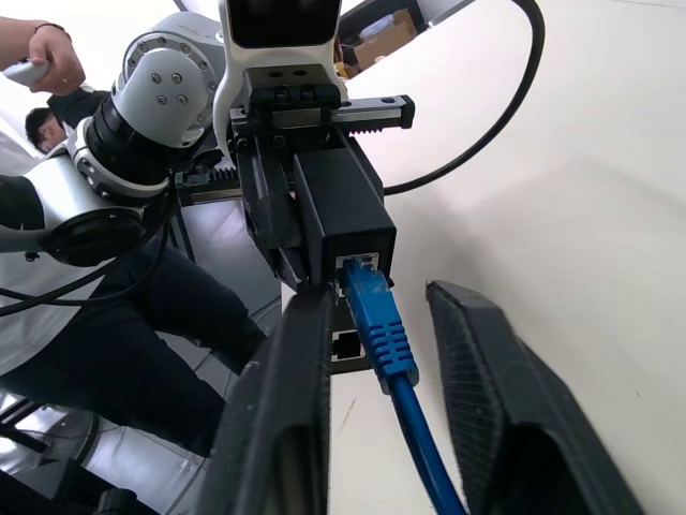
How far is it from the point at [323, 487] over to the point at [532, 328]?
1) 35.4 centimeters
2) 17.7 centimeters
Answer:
2
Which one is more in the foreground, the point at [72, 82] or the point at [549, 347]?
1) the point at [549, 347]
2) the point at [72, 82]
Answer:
1
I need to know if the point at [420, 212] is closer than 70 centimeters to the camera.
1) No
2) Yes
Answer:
2
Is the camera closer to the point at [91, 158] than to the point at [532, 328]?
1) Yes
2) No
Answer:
2
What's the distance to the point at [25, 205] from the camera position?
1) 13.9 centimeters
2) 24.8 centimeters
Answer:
2
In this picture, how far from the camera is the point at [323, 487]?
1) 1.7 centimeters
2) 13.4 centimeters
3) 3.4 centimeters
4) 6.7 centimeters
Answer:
4
